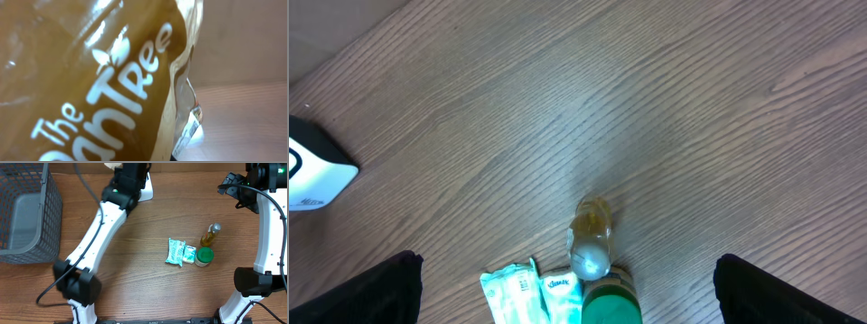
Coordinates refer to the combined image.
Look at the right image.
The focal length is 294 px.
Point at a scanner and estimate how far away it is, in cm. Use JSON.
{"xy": [310, 172], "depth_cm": 36.4}
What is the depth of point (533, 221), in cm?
39.9
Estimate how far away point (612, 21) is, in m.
0.39
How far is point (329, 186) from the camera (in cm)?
39.6
